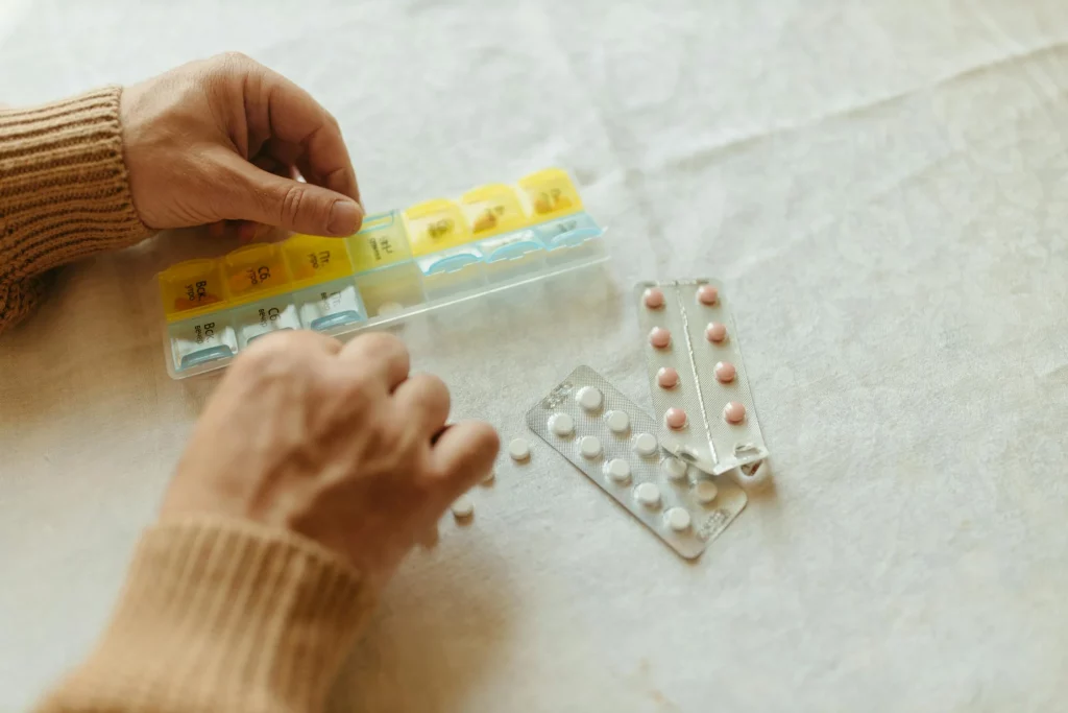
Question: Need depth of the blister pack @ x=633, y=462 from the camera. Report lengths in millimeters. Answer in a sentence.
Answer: From the lens, the blister pack @ x=633, y=462 is about 540 mm away.

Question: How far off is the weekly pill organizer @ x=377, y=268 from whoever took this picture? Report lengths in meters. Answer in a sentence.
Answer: From where the picture was taken, the weekly pill organizer @ x=377, y=268 is about 0.577 m away.

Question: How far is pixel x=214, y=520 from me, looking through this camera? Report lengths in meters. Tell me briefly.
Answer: Pixel x=214, y=520 lies at roughly 0.446 m from the camera.

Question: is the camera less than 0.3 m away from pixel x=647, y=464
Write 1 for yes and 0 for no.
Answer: 0

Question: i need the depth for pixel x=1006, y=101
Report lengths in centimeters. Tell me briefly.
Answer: Pixel x=1006, y=101 appears at a camera distance of 65.1 cm.

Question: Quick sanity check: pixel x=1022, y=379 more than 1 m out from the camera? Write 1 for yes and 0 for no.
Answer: 0

